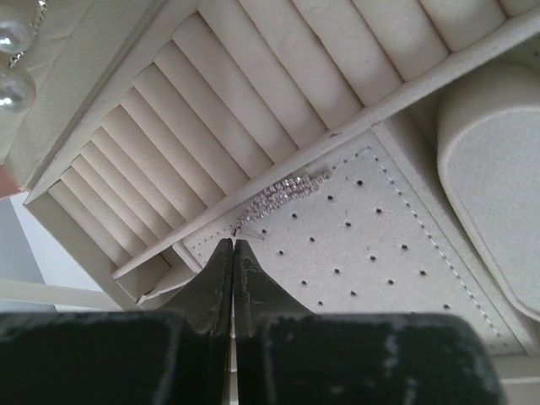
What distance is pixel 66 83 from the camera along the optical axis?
136 mm

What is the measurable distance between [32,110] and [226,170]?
0.094m

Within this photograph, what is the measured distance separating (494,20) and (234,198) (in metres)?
0.097

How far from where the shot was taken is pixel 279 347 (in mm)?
32

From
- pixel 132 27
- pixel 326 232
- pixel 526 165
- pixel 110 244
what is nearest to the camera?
pixel 526 165

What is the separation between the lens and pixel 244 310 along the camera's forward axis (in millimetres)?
78

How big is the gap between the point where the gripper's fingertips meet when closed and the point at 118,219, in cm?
7.9

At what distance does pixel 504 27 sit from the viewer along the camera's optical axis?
3.64 inches

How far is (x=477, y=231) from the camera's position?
10.7 cm

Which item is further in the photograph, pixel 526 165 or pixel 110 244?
pixel 110 244

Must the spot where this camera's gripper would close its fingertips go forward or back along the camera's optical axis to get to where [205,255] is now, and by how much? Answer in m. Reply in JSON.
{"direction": "forward", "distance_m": 0.019}

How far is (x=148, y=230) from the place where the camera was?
185mm

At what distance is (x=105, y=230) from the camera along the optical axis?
0.640 feet

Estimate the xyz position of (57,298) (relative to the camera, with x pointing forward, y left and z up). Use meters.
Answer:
(0.179, 0.111, -0.050)

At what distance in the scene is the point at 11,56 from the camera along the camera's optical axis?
0.099 metres

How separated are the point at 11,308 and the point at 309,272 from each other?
0.455 meters

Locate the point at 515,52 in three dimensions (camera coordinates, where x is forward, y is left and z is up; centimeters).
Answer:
(11.6, -7.4, 4.5)

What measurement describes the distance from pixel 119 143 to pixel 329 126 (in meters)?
0.094

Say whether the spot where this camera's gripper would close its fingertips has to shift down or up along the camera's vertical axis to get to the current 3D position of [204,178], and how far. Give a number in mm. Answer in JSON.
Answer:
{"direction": "up", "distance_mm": 29}

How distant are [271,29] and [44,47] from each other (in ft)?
0.262

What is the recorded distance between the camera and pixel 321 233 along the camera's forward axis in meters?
0.139

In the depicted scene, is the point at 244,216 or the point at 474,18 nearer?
the point at 474,18

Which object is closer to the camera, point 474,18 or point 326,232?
point 474,18

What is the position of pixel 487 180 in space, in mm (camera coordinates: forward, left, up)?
(99, -56, 6)

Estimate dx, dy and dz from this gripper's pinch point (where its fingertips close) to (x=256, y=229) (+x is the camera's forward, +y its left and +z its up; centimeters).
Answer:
(0.1, -0.9, 0.7)

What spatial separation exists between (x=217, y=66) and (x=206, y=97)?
13 millimetres

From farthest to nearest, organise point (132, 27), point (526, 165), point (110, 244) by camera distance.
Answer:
point (110, 244) → point (132, 27) → point (526, 165)
